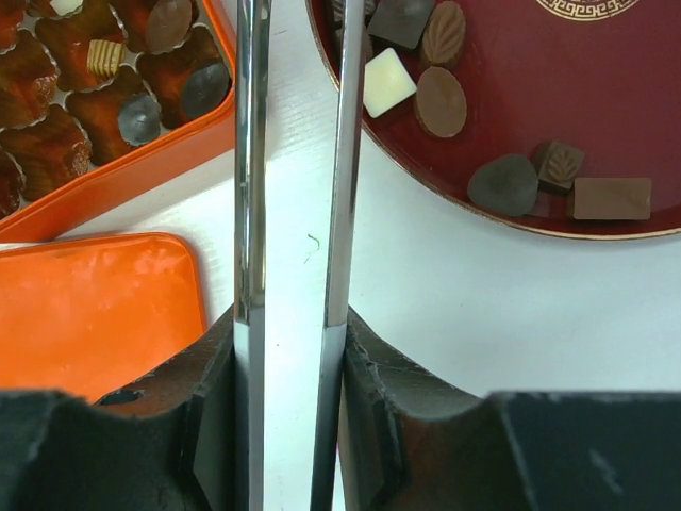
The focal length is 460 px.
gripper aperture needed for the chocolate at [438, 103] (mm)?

26mm.

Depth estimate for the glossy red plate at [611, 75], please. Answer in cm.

24.1cm.

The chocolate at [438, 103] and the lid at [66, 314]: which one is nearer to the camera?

The chocolate.

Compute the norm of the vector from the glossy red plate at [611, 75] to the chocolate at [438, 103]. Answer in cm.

9.4cm.

